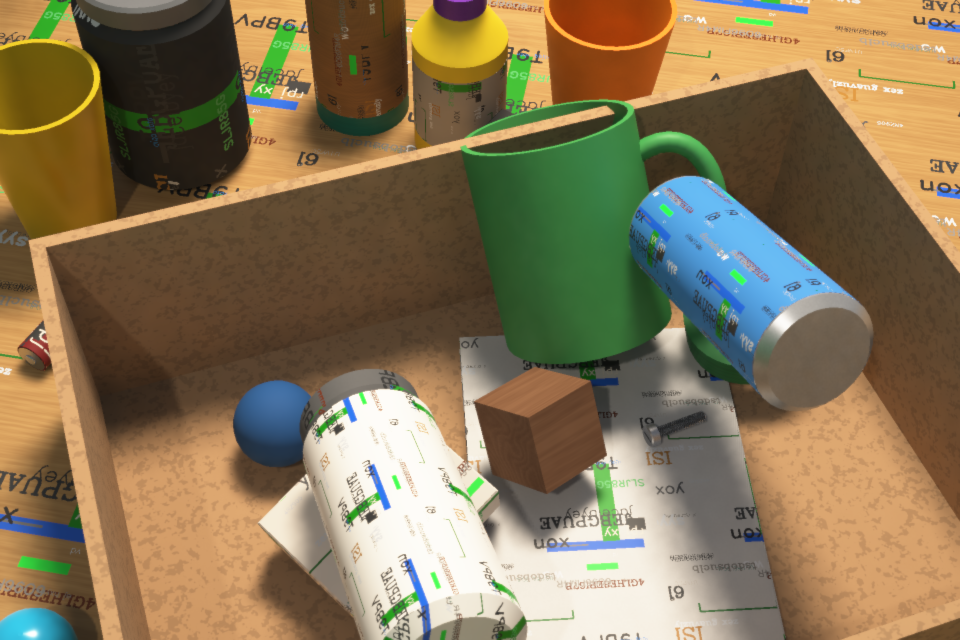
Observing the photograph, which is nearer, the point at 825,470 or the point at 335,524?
the point at 335,524

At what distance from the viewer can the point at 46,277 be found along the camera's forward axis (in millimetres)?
593

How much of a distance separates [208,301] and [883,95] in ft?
1.496

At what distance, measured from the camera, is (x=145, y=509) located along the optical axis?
0.654 meters

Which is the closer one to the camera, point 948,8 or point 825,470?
point 825,470

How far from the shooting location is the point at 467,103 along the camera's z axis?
0.765 meters

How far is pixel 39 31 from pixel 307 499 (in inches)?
17.27

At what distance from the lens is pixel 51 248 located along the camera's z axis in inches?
23.85

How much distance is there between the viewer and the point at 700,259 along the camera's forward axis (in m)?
0.568

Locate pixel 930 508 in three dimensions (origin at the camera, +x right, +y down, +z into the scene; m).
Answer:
(0.223, 0.093, 0.661)

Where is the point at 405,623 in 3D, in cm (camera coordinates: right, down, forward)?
(-2.7, 10.8, 47.5)

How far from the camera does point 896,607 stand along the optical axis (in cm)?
62.7

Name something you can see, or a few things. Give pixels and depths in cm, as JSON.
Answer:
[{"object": "mug", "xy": [573, 235], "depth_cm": 62.2}, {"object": "jar", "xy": [401, 516], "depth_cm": 50.9}]

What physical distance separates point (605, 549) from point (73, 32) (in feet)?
1.669

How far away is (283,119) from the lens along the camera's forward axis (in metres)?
0.832

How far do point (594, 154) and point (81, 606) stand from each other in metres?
0.319

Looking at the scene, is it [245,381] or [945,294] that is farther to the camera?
[245,381]

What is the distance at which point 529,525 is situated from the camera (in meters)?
0.639
